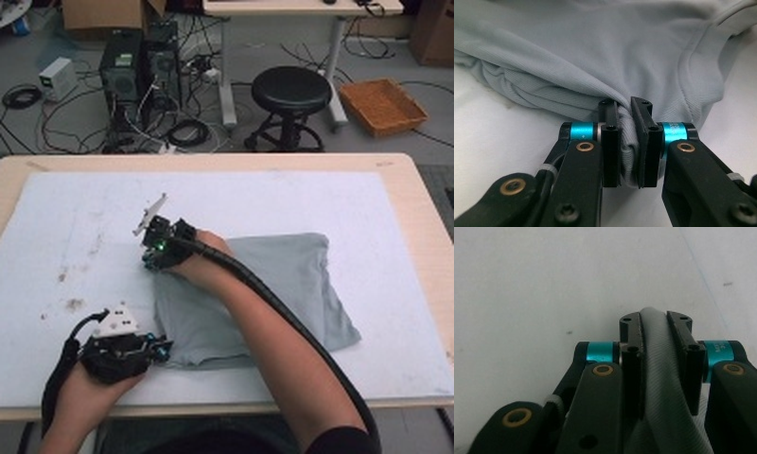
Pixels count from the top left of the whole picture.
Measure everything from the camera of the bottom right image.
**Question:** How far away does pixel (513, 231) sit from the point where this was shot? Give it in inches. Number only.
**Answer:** 5

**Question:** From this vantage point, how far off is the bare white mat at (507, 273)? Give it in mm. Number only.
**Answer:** 128

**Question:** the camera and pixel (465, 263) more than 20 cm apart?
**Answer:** no

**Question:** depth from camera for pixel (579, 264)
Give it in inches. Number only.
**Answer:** 5

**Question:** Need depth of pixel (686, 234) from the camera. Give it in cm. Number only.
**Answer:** 14

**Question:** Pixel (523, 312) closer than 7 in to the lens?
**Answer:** yes

